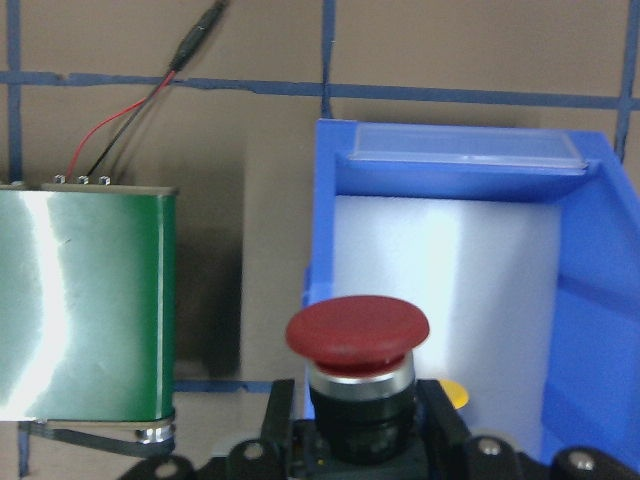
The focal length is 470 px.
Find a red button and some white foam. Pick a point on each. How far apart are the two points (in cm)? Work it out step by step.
Red button: at (363, 334), depth: about 12.7 cm
White foam: at (474, 262), depth: about 34.7 cm
Offset across the image: about 10.3 cm
Depth offset = 34.7 - 12.7 = 22.0 cm
Distance = sqrt(offset across the image^2 + depth offset^2) = sqrt(10.3^2 + 22.0^2) = 24.3 cm
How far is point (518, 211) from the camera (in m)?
0.343
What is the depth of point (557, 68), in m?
0.363
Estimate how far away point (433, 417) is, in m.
0.129
